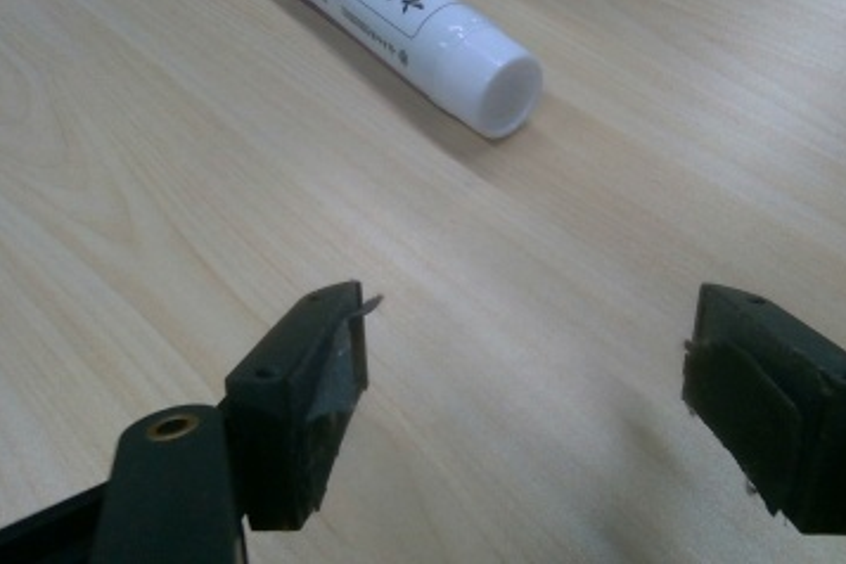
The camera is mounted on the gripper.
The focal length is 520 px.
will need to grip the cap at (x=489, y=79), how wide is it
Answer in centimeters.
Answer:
Probably around 3.3 centimeters.
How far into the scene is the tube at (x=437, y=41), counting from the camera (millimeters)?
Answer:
It's roughly 154 millimeters from the lens.
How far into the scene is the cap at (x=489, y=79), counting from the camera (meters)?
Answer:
The cap at (x=489, y=79) sits about 0.149 meters away.
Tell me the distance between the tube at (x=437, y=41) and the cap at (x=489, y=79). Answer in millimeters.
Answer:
Straight line: 21 millimeters.
